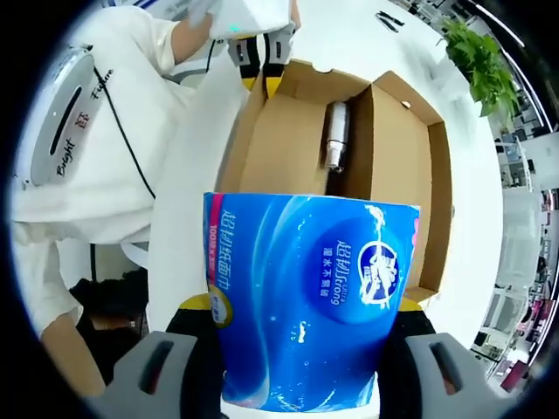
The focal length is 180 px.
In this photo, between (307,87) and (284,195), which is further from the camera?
(307,87)

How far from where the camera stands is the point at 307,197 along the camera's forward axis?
0.06 m

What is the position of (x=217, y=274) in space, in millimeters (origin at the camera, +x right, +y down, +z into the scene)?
(-29, 23, 62)

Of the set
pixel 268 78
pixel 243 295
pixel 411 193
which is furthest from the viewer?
pixel 411 193

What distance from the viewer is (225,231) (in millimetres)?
63

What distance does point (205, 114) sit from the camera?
9.91 inches

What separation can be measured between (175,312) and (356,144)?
15.24 inches

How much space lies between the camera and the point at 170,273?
0.23m

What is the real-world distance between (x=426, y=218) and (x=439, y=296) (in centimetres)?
26.8

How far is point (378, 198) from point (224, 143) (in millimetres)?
232

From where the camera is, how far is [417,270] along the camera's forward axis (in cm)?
23.0

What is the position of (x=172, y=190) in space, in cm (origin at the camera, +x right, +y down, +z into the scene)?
(-18.9, -3.4, 23.8)

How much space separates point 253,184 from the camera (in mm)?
256

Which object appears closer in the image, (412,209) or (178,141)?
(412,209)

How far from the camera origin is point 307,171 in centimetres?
27.0

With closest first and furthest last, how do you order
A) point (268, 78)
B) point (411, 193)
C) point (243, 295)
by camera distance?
point (243, 295) < point (268, 78) < point (411, 193)

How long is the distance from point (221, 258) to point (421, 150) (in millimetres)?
315

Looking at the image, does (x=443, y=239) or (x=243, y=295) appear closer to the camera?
(x=243, y=295)

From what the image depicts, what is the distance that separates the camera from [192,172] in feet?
0.80

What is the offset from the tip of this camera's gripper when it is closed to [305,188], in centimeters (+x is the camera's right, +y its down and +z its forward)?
(0.4, -9.1, 14.0)

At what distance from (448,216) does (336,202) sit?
0.27 meters

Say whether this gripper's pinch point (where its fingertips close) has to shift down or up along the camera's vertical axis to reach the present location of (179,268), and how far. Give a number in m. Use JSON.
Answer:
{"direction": "down", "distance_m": 0.031}

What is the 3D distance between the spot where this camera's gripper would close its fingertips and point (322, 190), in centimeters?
17.2

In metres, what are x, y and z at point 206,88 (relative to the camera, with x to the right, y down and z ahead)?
(-0.163, -0.229, 0.253)

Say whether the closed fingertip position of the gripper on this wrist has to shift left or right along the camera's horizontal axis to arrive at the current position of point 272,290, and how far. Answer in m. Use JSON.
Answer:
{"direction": "left", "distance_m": 0.019}

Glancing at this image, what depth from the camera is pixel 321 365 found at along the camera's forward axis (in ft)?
0.19

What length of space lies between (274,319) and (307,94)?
1.025ft
